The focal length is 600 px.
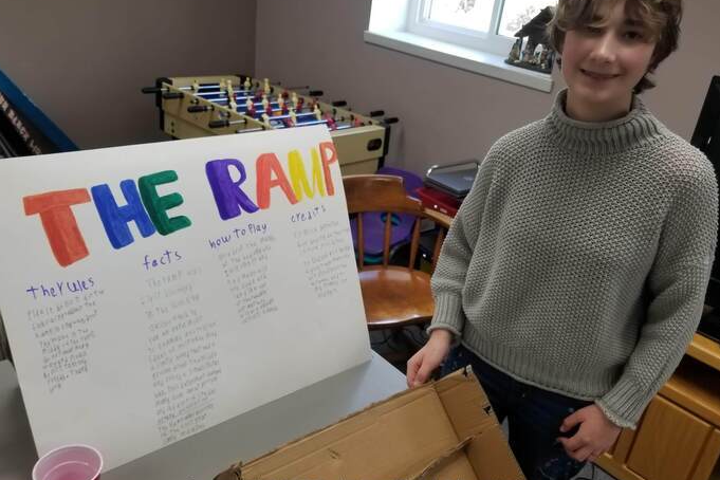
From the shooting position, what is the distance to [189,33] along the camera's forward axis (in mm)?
3381

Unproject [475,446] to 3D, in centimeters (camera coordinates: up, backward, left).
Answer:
(-29, -84, -16)

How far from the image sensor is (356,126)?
2.62 metres

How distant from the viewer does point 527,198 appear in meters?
0.97

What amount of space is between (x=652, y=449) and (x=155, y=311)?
1574mm

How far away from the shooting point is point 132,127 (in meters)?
3.40

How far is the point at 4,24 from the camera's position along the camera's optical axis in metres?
2.80

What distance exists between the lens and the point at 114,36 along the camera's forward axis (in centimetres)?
313

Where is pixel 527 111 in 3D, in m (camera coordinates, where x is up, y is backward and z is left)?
(0.51, -2.37, -0.66)

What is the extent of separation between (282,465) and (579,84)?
2.20ft

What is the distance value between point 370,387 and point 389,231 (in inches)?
42.6

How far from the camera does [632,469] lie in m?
1.85

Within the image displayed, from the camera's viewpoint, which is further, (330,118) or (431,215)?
(330,118)

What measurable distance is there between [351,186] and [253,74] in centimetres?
205

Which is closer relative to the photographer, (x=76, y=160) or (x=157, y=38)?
(x=76, y=160)

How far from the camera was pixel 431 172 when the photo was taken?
2194mm

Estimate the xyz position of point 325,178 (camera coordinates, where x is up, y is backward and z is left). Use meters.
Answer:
(0.12, -1.12, 0.07)

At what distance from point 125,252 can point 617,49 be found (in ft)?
2.45

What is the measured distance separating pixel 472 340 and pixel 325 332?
0.91ft

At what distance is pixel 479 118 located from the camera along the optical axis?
254cm

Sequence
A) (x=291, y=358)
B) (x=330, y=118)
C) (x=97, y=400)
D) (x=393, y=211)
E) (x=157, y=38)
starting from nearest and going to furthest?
1. (x=97, y=400)
2. (x=291, y=358)
3. (x=393, y=211)
4. (x=330, y=118)
5. (x=157, y=38)

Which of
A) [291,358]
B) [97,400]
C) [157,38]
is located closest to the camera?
[97,400]

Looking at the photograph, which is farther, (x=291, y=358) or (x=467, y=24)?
(x=467, y=24)
